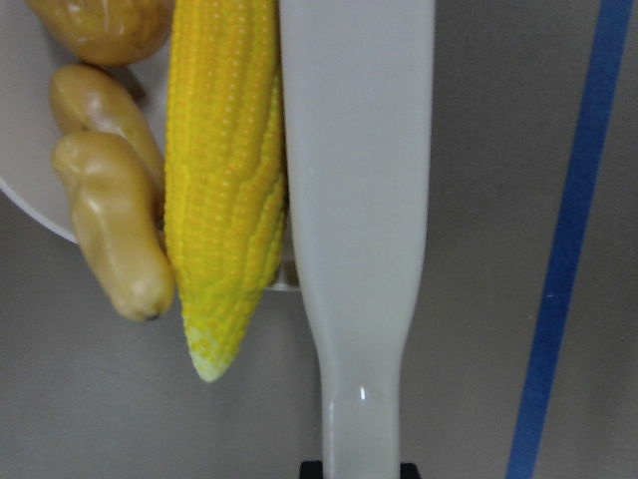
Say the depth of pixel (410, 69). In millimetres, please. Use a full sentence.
The depth of pixel (410, 69) is 109 mm.
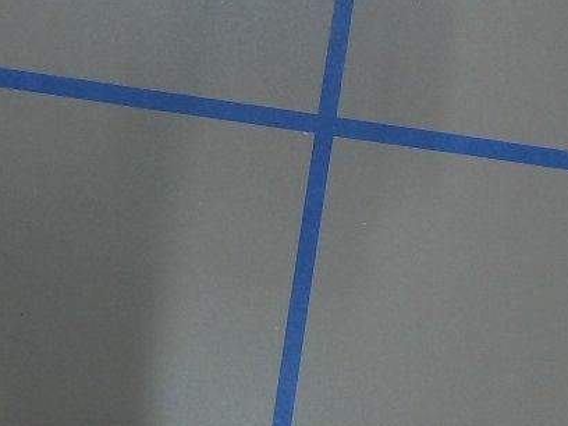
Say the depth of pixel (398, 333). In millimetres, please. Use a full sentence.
The depth of pixel (398, 333) is 341 mm.
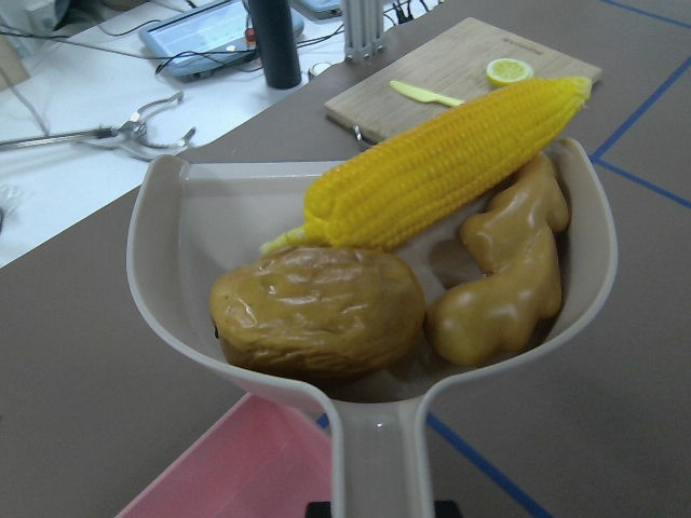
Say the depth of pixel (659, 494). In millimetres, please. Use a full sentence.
The depth of pixel (659, 494) is 383 mm.
